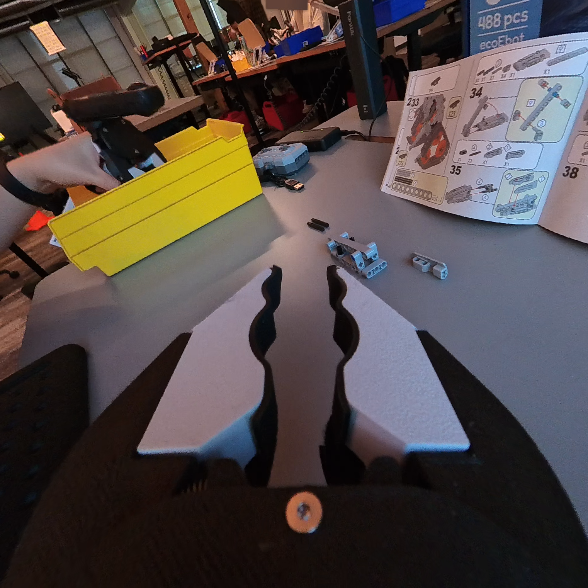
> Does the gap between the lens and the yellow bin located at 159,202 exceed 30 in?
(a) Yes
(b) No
b
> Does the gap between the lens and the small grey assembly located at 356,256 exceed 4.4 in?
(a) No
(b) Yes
b
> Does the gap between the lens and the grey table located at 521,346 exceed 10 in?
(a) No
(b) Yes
a
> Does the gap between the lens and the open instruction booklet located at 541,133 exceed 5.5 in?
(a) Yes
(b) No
a
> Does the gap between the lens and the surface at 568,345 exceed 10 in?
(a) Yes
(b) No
b
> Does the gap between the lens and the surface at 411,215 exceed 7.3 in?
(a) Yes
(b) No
a
